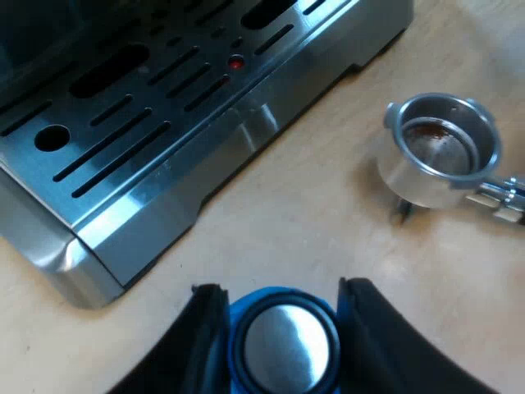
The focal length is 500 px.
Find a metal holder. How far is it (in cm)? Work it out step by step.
Position in the image: (440, 158)
Endpoints: (450, 206), (457, 97)
Span in the image = sqrt((457 - 450)^2 + (206 - 97)^2) = 109 px
Real span: about 6.3 cm
Depth = focal length * real span / span in the image = 500 * 6.3 / 109 = 28.9 cm
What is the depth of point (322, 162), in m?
0.339
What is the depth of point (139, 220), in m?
0.260
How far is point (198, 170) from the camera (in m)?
0.278
